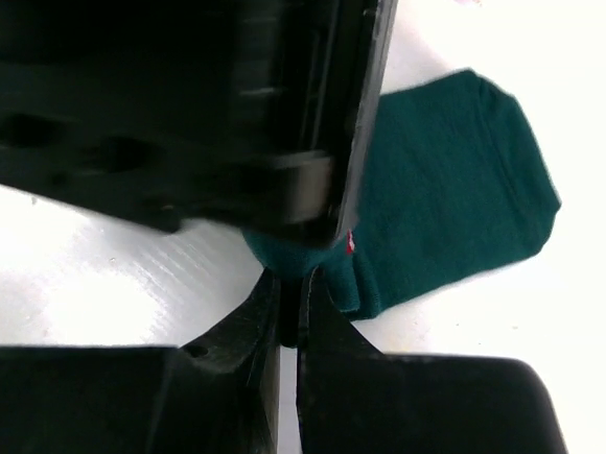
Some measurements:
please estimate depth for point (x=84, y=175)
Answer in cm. Point (x=84, y=175) sits about 6.6 centimeters away.
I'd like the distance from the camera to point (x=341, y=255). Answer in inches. Roughly 6.1 inches from the viewpoint.
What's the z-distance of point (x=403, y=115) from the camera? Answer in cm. It's about 17.4 centimeters away.
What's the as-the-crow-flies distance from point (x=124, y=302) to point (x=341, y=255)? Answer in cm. Just about 8.3 centimeters.
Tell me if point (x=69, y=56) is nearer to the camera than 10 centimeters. yes
